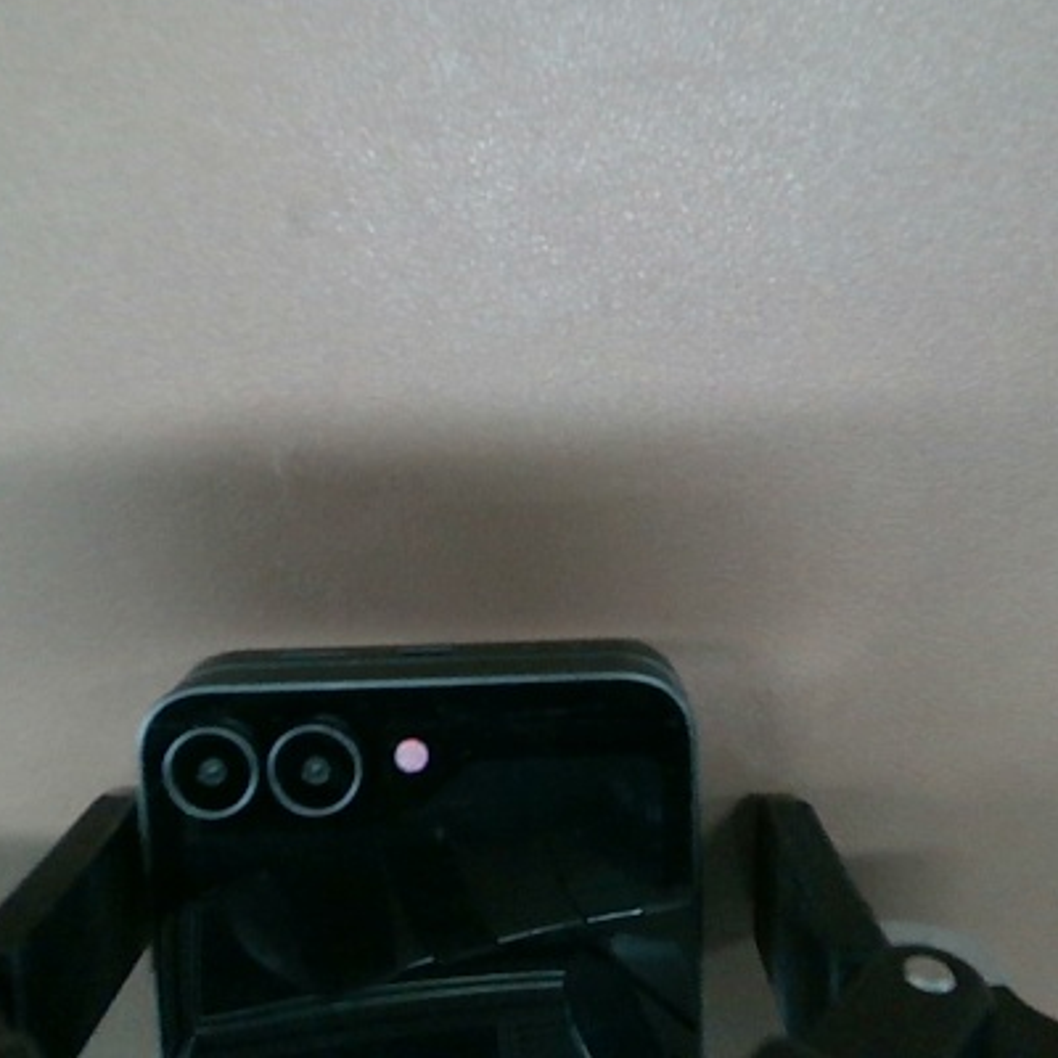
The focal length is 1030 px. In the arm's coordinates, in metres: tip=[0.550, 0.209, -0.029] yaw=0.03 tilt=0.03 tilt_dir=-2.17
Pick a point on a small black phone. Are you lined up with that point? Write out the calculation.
Small black phone: at (421, 853)
Going straight down, the gripper lands at: (457, 822)
Gap right in the picture ≈ -0.002 m
Gap up in the picture ≈ 0.013 m (as if seen from straight overhead; perspective puts the point's pixel below the landing spot)
Picture right, in the arm's axes = (cos(yaw), sin(yaw)) = (cos(0.03), sin(0.03)) = (1.000, 0.030)
Picture up, in the arm's axes = (-sin(yaw), cos(yaw)) = (-0.030, 1.000)
Move = gap right × picture right + gap up × picture up = -0.002 × (1.000, 0.030) + 0.013 × (-0.030, 1.000) = (-0.002, 0.013) m
New position = tip + move = (0.550, 0.209) + (-0.002, 0.013) = (0.548, 0.222) m
Length of the move = √((-0.002)² + 0.013²) = 0.013 m
Lined up (within 0.02 m)? 0.013 < 0.02, so yes
